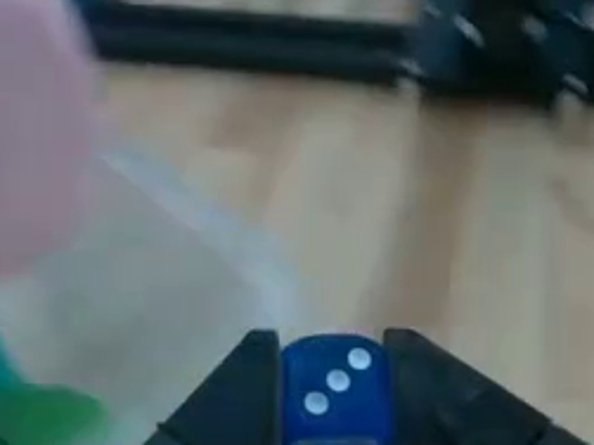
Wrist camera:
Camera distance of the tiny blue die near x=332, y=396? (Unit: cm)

10.3

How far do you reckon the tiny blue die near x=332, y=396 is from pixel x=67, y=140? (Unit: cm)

11.9

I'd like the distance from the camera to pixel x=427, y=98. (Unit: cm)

54.4

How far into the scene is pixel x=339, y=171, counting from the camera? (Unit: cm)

47.6

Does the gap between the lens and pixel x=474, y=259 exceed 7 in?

yes

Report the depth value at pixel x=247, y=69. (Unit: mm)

590

